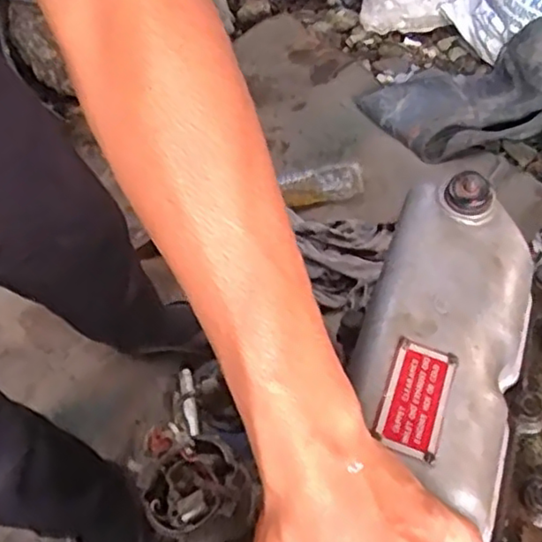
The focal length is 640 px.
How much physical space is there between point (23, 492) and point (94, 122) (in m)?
0.585

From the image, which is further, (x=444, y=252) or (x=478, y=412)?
(x=444, y=252)

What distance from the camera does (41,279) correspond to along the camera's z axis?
782 mm

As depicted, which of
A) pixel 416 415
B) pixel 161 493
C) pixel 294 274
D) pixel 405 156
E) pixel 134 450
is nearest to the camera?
pixel 294 274

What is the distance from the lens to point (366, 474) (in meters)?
0.315

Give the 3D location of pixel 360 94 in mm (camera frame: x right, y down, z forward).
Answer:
(219, -434, 1522)

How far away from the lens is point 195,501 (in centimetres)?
50.1

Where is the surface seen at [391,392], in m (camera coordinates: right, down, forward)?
(0.072, 0.071, 0.387)

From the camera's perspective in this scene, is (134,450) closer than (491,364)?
No

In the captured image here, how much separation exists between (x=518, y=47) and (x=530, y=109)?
179mm

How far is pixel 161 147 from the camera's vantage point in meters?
0.276

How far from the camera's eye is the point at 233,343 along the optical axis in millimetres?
296

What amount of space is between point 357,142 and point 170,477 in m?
1.020

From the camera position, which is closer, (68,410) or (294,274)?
(294,274)

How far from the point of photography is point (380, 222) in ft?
4.163

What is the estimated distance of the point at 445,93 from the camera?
1.474 m

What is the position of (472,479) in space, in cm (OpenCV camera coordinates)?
(11.4, 11.7, 36.7)

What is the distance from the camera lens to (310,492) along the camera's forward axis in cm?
30.6

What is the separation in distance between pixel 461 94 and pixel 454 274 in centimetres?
117.5

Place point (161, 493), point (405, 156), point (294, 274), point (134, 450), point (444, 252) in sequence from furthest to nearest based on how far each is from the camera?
1. point (405, 156)
2. point (134, 450)
3. point (161, 493)
4. point (444, 252)
5. point (294, 274)

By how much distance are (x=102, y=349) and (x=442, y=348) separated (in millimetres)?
878

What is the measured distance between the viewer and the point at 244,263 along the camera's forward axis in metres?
0.291

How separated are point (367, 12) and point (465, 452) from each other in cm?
158.1
